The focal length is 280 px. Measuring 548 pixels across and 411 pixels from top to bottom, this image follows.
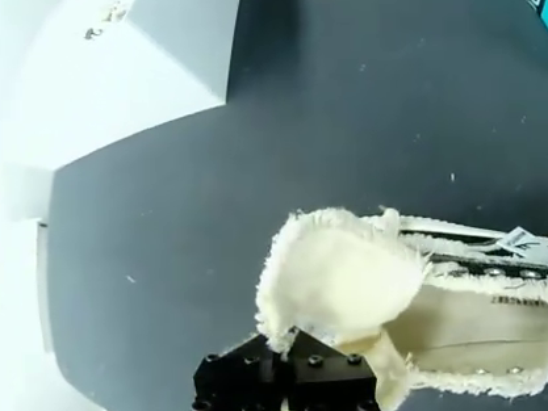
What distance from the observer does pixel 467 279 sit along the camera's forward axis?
14.9 centimetres

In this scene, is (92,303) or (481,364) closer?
(481,364)

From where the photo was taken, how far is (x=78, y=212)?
33.8 cm

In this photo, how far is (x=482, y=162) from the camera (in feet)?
0.574

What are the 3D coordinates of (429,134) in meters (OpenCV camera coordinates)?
(0.124, -0.060, 0.195)

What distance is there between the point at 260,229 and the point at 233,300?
0.216 ft

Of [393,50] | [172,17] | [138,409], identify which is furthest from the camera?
[138,409]

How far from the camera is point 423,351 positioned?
15.2 centimetres

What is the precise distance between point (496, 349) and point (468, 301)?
46 millimetres

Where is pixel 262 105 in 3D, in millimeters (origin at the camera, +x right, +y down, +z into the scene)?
(-11, -95, 252)

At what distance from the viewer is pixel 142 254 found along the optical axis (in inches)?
10.80

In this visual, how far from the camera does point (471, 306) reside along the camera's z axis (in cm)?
14.7

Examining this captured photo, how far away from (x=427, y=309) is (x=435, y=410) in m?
0.097

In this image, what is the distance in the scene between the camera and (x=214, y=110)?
0.269 meters

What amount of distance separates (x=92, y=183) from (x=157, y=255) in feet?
0.566

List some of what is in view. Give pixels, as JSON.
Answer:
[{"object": "fleecy tongue", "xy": [334, 285]}]

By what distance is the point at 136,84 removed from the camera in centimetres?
20.5

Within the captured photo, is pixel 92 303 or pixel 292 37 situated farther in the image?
pixel 92 303
